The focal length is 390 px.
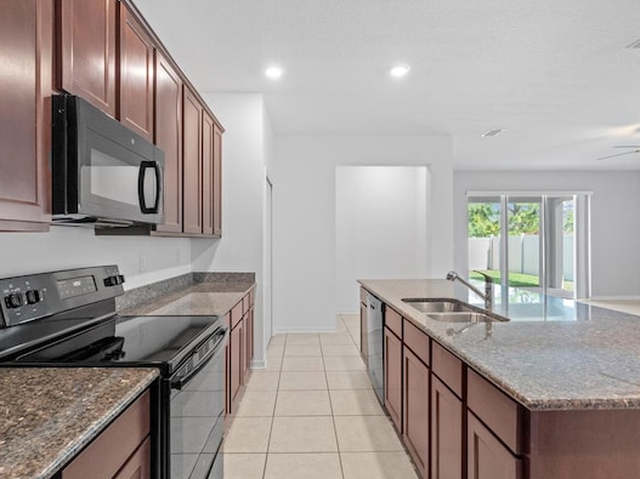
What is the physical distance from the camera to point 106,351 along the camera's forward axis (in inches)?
54.5

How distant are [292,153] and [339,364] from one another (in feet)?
9.38

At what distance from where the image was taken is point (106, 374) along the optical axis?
1153mm

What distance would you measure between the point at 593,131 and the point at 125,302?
601 centimetres

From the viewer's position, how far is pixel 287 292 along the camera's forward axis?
17.3ft

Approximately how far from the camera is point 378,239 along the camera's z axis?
6.92m

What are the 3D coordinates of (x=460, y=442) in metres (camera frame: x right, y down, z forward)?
(0.53, 0.76, 1.48)

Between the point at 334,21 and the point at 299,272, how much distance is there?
3.31 m

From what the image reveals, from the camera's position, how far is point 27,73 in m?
1.06

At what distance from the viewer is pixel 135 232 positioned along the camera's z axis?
206cm

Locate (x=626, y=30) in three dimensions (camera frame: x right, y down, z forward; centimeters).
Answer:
(212, -145, 275)

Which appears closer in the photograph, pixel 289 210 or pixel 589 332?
pixel 589 332

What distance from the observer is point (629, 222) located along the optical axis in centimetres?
833

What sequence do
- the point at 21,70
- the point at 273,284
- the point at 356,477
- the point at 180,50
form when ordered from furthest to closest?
the point at 273,284 > the point at 180,50 > the point at 356,477 > the point at 21,70

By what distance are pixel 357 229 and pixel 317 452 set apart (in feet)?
15.8

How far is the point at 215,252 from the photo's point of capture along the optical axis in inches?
149

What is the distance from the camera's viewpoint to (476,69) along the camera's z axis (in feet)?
11.0

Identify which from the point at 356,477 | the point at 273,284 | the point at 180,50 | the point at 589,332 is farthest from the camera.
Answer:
the point at 273,284

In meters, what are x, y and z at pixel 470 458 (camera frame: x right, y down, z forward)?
(0.53, 0.78, 1.41)

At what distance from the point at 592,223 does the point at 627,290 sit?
5.35 feet

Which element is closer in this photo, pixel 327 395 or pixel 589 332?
pixel 589 332

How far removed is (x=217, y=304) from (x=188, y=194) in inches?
31.7

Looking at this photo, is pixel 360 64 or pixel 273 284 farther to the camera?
pixel 273 284
